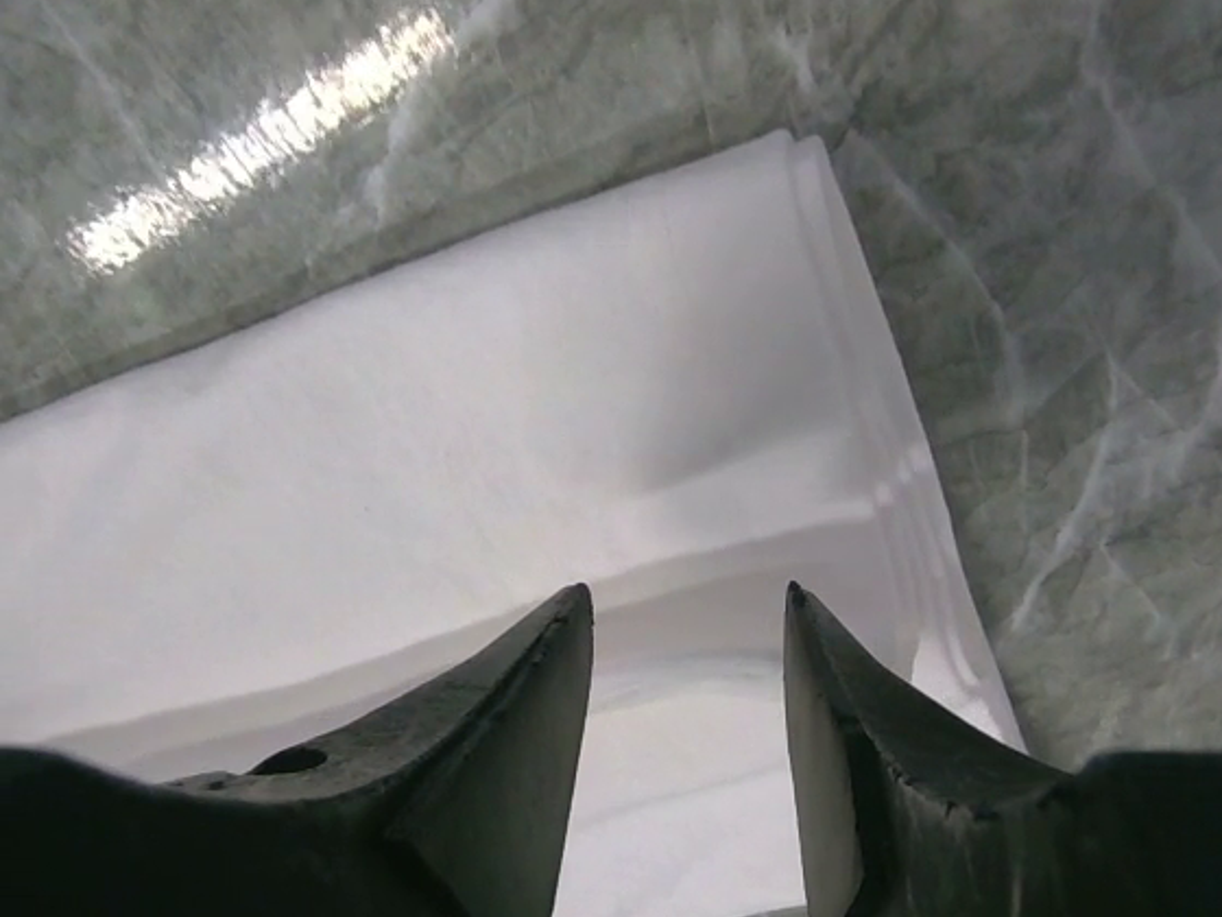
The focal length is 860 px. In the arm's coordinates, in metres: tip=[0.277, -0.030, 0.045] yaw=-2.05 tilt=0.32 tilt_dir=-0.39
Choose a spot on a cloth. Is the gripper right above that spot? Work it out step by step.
Cloth: pixel (638, 391)
Where the gripper would land: (696, 502)
Offset right in the image ≈ -0.011 m
Offset up in the image ≈ 0.025 m
Image right, in the arm's axes = (cos(yaw), sin(yaw)) = (cos(-2.05), sin(-2.05)) = (-0.461, -0.887)
Image up, in the arm's axes = (-sin(yaw), cos(yaw)) = (0.887, -0.461)
Move = offset right × image right + offset up × image up = -0.011 × (-0.461, -0.887) + 0.025 × (0.887, -0.461) = (0.027, -0.002) m
New position = tip + move = (0.277, -0.030) + (0.027, -0.002) = (0.304, -0.032) m
Length of the move = √(0.027² + (-0.002)²) = 0.027 m
Lined up (within 0.02 m)? 0.027 ≥ 0.02, so no
